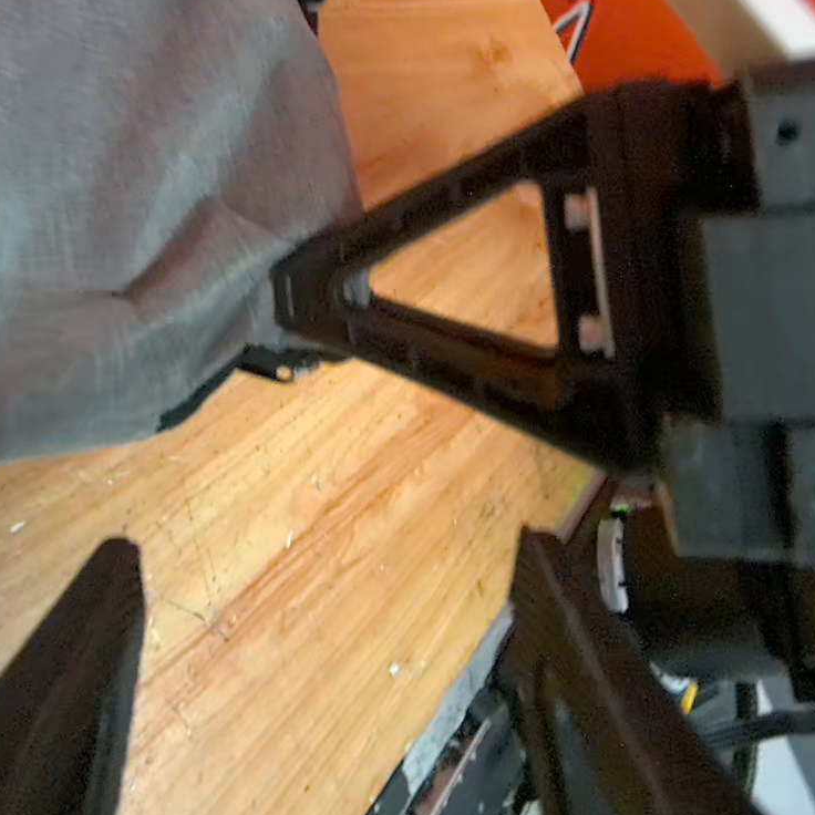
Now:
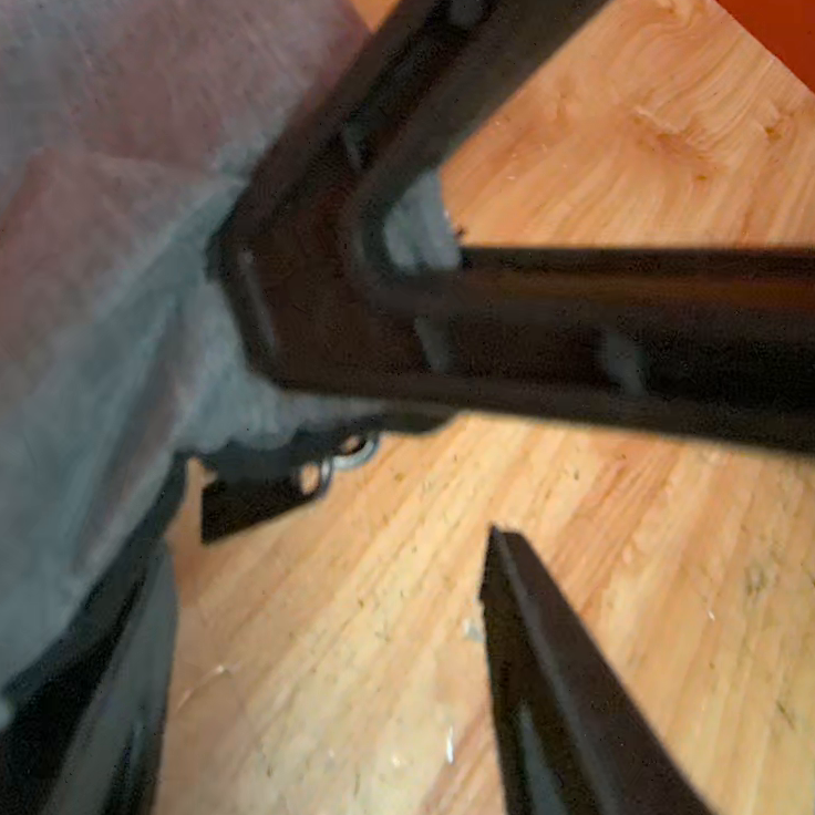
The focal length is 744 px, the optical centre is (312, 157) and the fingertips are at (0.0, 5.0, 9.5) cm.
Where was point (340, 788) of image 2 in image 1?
[226, 542]
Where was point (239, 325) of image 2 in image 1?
[276, 301]
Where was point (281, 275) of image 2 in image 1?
[301, 290]
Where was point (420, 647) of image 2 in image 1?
[285, 482]
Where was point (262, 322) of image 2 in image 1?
[288, 304]
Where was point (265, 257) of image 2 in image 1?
[296, 281]
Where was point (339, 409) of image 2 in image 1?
[306, 344]
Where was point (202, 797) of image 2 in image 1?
[154, 519]
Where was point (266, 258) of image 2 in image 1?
[296, 282]
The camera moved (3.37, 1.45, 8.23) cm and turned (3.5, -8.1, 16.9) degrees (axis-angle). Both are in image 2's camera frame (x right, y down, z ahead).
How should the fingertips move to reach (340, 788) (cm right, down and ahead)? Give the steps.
Same point in image 1: (226, 542)
Lens distortion: small
Corrected for the turn = (226, 542) rotated by (-3.5, 8.1, -16.9) degrees = (456, 596)
Parallax in y = 596 - 788 = -192 px
Pixels from centre = 596 - 157 = 439 px
Depth = (focal length * move down - pixels from centre * move ahead) / parallax = (744 * 1.45 - 439 * 8.23) / (-192) = (1078.8 - 3612.97) / (-192) = -2534.17 / (-192) = 13.2 cm
Right of the camera ≈ 0.5 cm
Down from the camera ≈ 10.5 cm
From the fingertips = (right, down, depth) - fingertips = (0.5, 10.5, 13.2) - (0.0, 5.0, 9.5) = (0.5, 5.5, 3.7) cm
If I closed now, would that point be between the fingertips? no
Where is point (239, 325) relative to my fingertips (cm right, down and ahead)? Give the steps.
Same point in image 1: (276, 301)
Lens distortion: small
Corrected for the turn = (276, 301) rotated by (-3.5, 8.1, -16.9) degrees = (431, 338)
Parallax in x = 431 - 239 = 192 px
Pixels from centre = 431 - 312 = 119 px
Depth = (focal length * move right - pixels from centre * move ahead) / parallax = (744 * 3.37 - 119 * 8.23) / 192 = (2507.28 - 979.37) / 192 = 1527.91 / 192 = 8.0 cm
Right of the camera = (x - centre x) * depth / focal length = (239 - 312) * 8.0 / 744 = -0.8 cm
Down from the camera = (y - centre y) * depth / focal length = (325 - 157) * 8.0 / 744 = 1.8 cm
From the fingertips = (right, down, depth) - fingertips = (-0.8, 1.8, 8.0) - (0.0, 5.0, 9.5) = (-0.8, -3.2, -1.5) cm
If I closed now, would that point be between the fingertips? no
